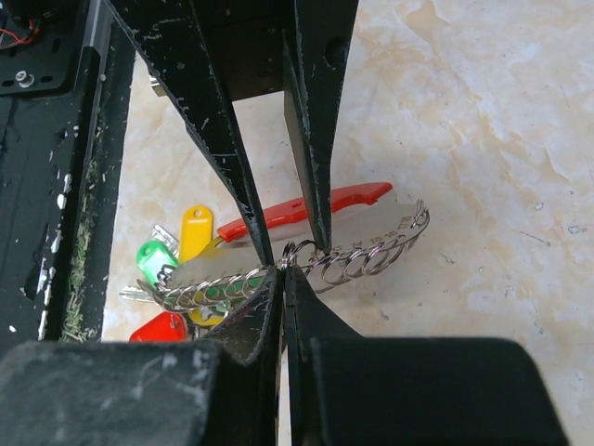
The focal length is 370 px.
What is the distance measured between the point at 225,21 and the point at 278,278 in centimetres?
9.0

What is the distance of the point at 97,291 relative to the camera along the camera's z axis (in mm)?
268

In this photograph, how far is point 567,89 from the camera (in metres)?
0.251

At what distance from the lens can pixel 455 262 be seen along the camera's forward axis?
22.6 centimetres

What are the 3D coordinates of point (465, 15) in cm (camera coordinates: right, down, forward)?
(13.1, -16.4, 28.0)

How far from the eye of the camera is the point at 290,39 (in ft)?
0.376

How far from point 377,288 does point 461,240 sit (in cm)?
6.2

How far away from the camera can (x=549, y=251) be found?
221 millimetres

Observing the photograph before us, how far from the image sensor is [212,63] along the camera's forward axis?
10.5 centimetres

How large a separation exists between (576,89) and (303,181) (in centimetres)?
22.8

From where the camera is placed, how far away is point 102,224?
28.5 cm

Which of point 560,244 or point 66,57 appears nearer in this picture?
point 560,244

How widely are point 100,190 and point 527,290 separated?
316 mm

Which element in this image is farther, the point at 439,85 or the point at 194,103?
the point at 439,85

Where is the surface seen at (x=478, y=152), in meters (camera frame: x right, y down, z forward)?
(0.123, -0.050, 0.246)

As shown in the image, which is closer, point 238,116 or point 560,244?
point 560,244

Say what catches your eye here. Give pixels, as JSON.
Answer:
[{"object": "keyring", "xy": [370, 243]}]

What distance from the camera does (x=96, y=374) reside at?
0.034 m
